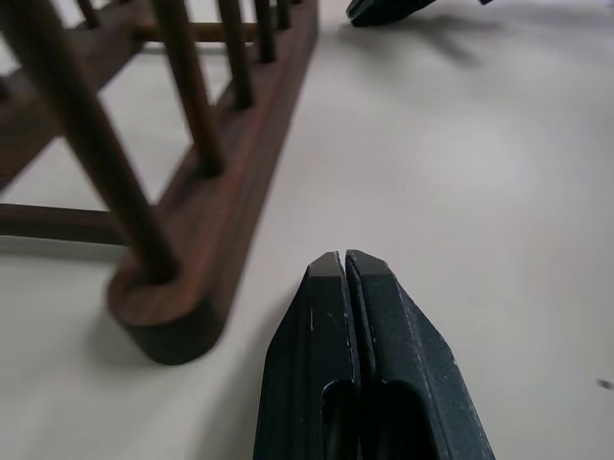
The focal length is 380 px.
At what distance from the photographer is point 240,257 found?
11.0cm

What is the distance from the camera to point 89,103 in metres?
0.061

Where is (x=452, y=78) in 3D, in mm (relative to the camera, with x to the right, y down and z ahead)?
(75, -79, 193)

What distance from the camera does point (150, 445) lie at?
0.268ft

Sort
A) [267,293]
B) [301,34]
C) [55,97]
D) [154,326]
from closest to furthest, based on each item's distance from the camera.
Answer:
[55,97], [154,326], [267,293], [301,34]

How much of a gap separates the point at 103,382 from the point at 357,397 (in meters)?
0.067

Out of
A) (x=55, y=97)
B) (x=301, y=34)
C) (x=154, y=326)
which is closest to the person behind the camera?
(x=55, y=97)

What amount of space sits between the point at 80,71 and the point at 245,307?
0.069 m

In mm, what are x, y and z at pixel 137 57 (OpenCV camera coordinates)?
(-100, -104, 222)

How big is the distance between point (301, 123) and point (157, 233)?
4.32 inches

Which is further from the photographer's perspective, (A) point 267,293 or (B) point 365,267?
(A) point 267,293

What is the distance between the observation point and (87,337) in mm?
99

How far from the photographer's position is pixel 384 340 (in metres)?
0.064

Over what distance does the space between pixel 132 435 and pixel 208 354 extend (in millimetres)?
24

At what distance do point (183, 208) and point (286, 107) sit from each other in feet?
0.263

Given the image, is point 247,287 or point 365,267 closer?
point 365,267

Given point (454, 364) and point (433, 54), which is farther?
point (433, 54)

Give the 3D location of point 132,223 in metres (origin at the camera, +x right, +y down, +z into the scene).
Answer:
(-0.033, -0.002, 0.072)

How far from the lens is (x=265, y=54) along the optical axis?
156 millimetres

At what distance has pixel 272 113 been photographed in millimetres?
138

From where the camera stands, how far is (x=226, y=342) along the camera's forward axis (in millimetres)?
99

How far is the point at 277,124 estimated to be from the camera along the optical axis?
145 mm
